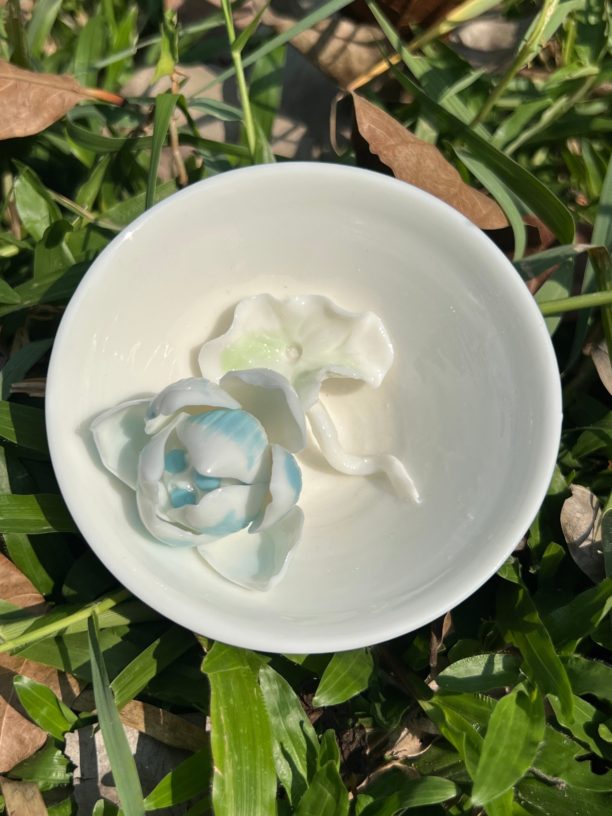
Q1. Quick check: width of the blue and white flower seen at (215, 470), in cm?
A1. 3

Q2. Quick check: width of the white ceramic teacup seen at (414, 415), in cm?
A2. 8

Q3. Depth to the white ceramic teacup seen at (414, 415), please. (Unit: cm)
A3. 18

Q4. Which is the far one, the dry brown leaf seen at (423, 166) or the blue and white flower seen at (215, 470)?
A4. dry brown leaf

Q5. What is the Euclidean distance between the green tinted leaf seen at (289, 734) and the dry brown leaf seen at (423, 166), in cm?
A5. 11

